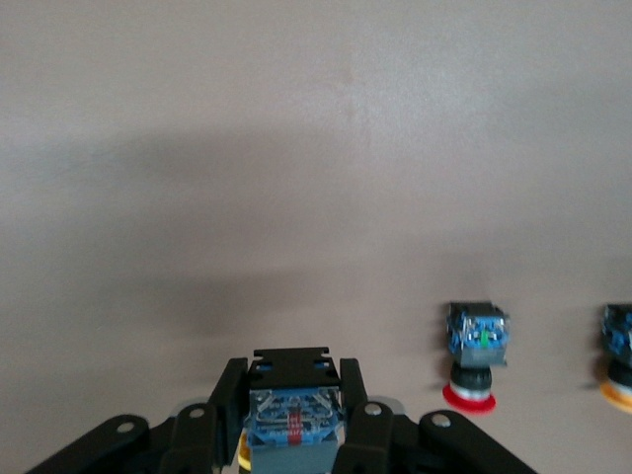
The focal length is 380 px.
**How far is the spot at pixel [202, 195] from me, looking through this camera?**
Around 258 millimeters

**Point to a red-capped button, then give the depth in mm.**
[475, 350], 268 millimeters

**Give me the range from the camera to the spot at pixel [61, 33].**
Around 228 millimeters

